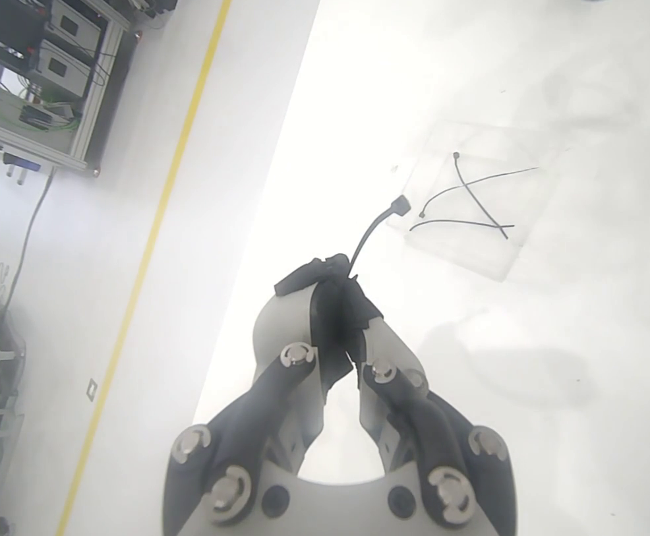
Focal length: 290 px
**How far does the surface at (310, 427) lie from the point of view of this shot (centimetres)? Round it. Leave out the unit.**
9

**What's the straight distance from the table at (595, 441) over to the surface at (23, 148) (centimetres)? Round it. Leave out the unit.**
331

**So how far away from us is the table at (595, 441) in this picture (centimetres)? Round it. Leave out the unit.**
17

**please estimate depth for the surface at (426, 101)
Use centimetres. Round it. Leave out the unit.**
30

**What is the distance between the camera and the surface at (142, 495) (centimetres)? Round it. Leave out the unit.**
152

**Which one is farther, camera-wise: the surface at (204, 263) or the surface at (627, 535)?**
surface at (204, 263)

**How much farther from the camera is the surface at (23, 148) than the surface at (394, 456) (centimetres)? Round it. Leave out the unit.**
226

